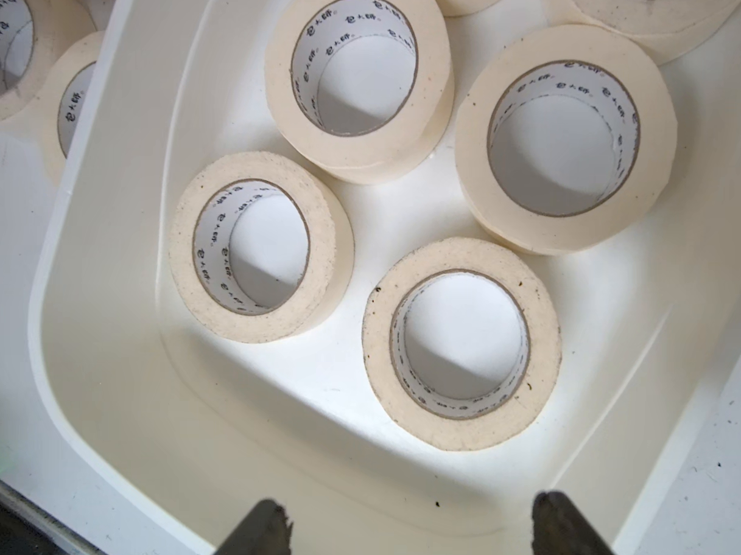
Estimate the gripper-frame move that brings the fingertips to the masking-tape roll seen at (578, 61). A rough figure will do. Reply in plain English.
The gripper-frame move from the fingertips to the masking-tape roll seen at (578, 61) is 9 cm to the right, 9 cm up and 19 cm forward.
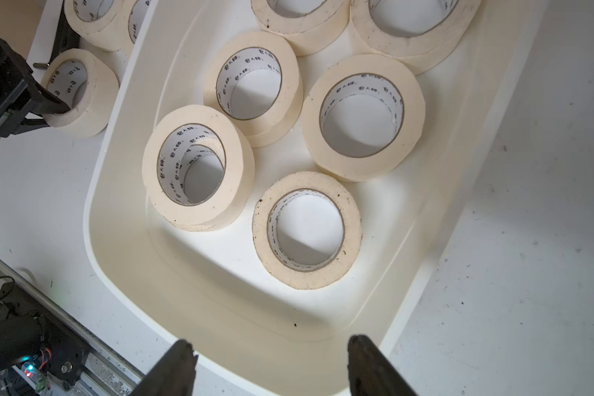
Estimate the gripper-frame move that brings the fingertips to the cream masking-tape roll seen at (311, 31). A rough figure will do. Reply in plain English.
The gripper-frame move from the fingertips to the cream masking-tape roll seen at (311, 31) is 4 cm to the right, 14 cm up and 26 cm forward.
